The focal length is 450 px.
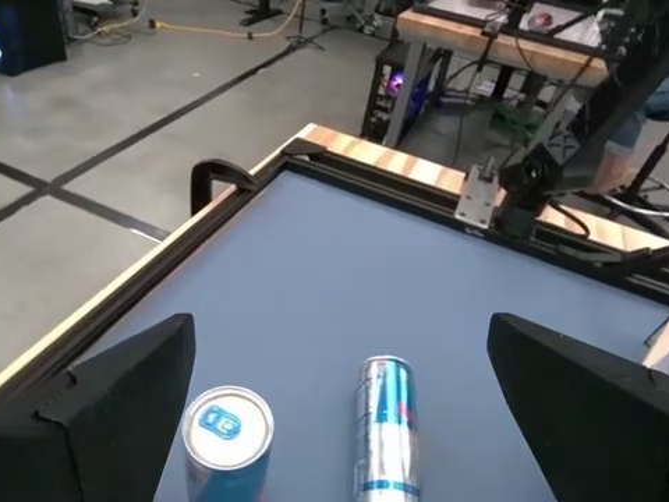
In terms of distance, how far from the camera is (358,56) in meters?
4.381

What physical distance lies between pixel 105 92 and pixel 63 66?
0.537 meters

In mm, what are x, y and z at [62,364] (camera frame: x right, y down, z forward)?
(-252, 105, 394)

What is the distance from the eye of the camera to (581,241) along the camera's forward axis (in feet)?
2.271

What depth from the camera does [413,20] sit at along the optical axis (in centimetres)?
189.6

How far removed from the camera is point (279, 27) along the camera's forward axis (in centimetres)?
456.7

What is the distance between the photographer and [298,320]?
19.81 inches

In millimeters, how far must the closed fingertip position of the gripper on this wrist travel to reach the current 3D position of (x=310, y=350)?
374

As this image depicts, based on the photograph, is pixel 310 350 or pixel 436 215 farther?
pixel 436 215

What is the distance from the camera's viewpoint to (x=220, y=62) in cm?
356.1

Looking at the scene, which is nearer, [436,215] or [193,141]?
[436,215]

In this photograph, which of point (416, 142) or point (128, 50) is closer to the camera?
point (416, 142)

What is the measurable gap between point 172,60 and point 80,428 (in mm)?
3827

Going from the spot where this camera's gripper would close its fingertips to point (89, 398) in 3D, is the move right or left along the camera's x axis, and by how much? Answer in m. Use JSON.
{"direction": "left", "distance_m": 0.037}

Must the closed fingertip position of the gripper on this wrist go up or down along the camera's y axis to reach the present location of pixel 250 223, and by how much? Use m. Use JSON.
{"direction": "up", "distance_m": 0.058}

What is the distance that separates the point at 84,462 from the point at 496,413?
0.464 m

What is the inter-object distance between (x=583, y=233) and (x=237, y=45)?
12.976ft

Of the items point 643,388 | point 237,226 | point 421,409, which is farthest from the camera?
point 237,226

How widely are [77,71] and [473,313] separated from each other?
10.633ft

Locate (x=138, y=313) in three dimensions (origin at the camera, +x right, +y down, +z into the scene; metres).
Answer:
(-0.210, 0.066, 0.465)

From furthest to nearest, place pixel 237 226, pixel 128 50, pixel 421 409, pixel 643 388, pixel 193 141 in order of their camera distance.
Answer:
pixel 128 50 > pixel 193 141 > pixel 237 226 > pixel 421 409 > pixel 643 388

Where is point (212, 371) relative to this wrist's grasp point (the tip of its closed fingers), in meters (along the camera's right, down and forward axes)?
(-0.121, 0.097, 0.319)

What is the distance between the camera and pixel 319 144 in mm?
825

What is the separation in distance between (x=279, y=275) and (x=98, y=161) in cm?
190.9

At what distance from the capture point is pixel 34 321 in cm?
130.0

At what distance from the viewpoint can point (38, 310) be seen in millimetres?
1331

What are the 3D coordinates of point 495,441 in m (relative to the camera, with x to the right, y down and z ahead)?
(0.152, 0.181, 0.435)
